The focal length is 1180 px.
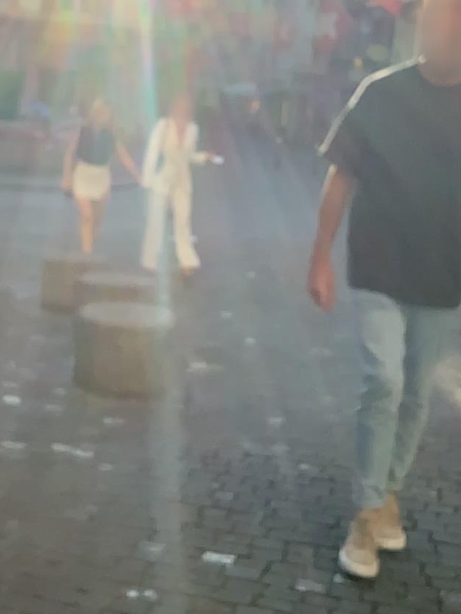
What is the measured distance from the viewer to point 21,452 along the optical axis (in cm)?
447

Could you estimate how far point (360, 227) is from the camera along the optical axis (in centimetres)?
378

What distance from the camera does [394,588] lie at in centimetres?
357

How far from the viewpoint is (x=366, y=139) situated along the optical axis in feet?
12.2

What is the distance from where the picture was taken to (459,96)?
12.3 feet

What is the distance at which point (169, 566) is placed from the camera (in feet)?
11.7

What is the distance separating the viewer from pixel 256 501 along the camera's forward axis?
428cm

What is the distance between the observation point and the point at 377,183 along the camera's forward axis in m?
3.74
